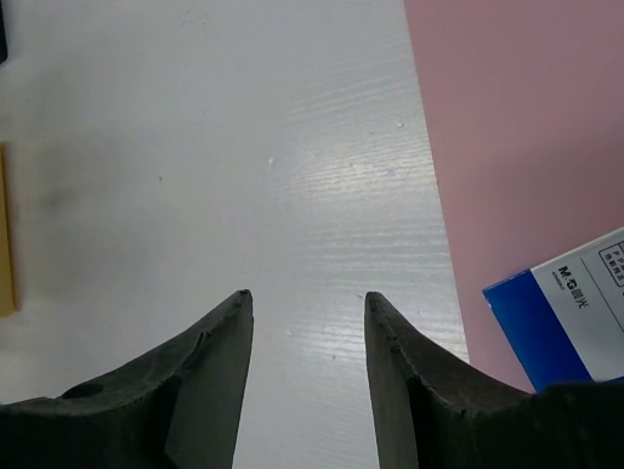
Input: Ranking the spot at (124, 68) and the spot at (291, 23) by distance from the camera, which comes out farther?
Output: The spot at (124, 68)
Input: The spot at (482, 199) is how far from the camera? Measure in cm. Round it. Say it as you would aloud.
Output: Twenty-three centimetres
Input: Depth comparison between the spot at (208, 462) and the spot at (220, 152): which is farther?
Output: The spot at (220, 152)
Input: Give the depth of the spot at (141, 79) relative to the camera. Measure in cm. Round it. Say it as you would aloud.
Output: Thirty-seven centimetres
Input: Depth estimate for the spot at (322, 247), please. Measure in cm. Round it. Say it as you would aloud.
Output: Twenty-eight centimetres
